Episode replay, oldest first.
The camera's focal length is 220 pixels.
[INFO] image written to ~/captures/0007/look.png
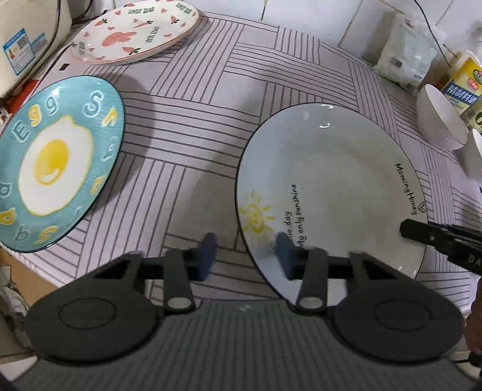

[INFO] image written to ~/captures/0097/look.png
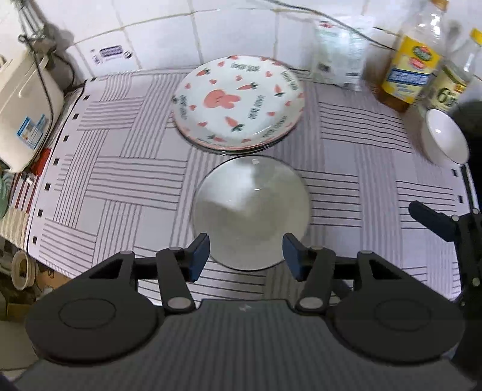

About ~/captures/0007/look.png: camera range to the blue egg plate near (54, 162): 0.169 metres
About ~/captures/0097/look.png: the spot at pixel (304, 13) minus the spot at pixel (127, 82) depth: -0.119 metres
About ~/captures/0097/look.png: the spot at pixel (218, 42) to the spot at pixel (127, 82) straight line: 0.211 metres
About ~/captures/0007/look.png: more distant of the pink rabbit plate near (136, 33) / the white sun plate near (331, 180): The pink rabbit plate
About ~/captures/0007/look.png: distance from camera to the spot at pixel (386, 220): 0.171 metres
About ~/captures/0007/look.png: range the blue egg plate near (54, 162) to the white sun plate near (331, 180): 0.267 metres
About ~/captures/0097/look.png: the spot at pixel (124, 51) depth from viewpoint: 0.369 metres
